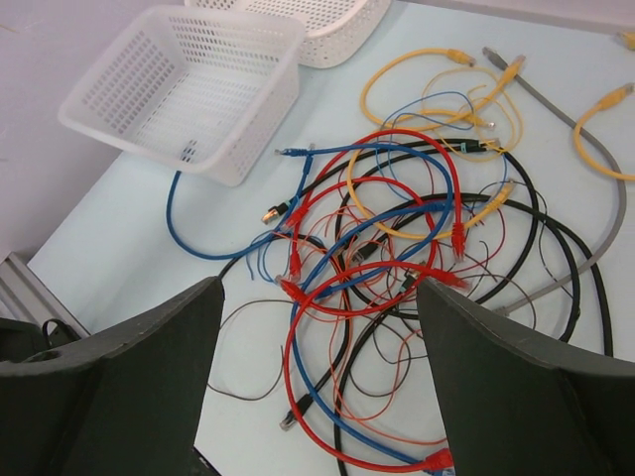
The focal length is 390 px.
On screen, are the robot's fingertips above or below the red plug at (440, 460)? Above.
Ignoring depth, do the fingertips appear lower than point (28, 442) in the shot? No.
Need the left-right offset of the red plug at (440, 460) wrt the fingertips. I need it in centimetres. 10.6 centimetres to the right.
